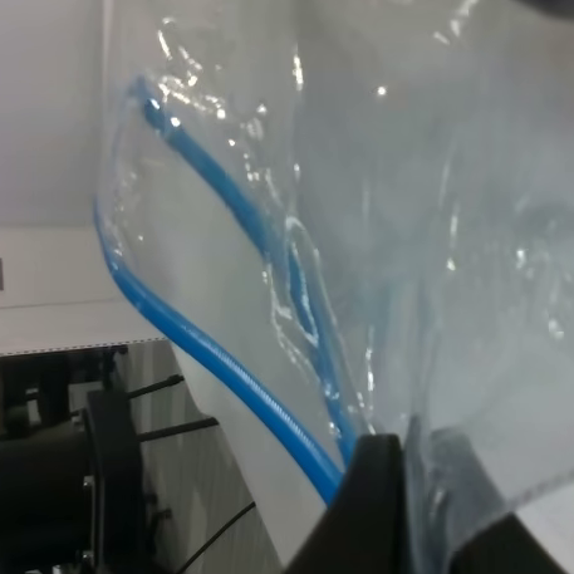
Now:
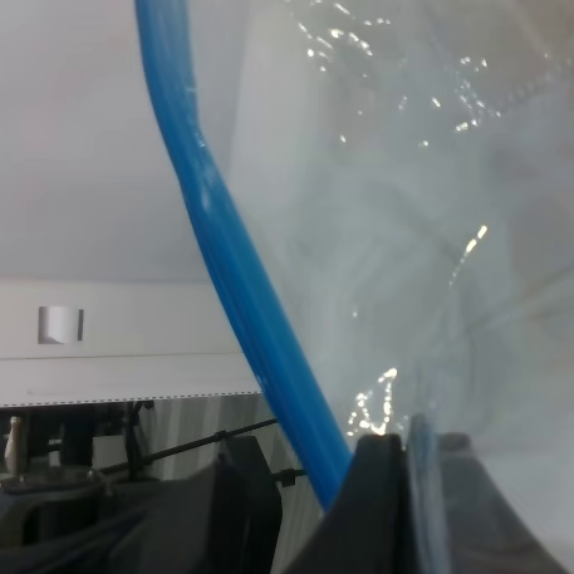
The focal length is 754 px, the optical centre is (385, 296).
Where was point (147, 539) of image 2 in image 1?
on the gripper
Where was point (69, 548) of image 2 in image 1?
on the gripper
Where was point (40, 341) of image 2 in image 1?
out of view
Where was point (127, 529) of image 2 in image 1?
on the gripper
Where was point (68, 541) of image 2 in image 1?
on the gripper
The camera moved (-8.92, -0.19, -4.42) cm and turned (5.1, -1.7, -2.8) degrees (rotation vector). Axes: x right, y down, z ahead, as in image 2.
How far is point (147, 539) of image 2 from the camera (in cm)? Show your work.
In image 1: it moves with the camera, so can't triangulate
Depth ≈ 11.8 cm
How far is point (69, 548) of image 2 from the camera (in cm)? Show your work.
In image 1: it moves with the camera, so can't triangulate
Depth ≈ 9.3 cm
